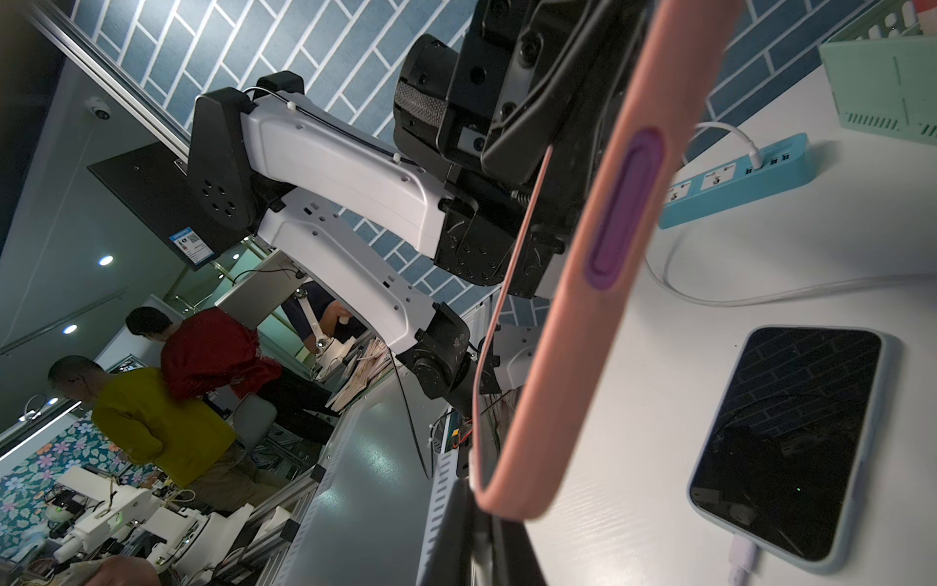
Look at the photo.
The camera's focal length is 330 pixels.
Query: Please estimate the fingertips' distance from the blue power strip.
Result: Distance is 44.0cm.
